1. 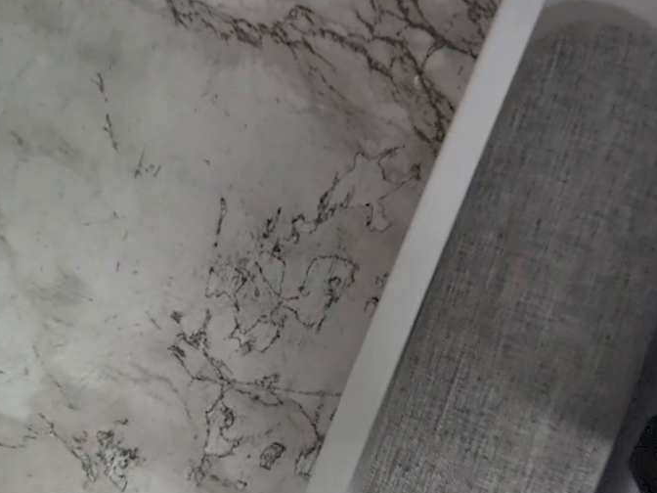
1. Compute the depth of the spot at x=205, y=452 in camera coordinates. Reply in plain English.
Somewhere near 7.7 inches.
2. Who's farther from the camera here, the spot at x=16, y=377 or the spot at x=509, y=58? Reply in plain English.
the spot at x=16, y=377
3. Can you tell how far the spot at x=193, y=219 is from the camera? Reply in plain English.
It's 7.9 inches away.
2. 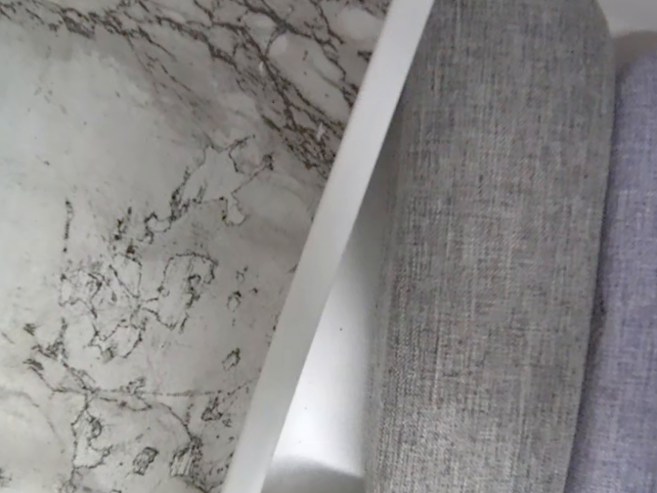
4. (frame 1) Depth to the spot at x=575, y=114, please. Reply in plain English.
Its depth is about 7.1 inches.
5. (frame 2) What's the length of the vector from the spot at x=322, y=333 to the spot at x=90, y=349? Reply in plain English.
Best guess: 2.8 inches.
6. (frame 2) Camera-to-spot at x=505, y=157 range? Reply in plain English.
Around 7.0 inches.
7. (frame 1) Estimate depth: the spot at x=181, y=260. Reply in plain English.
7.9 inches.
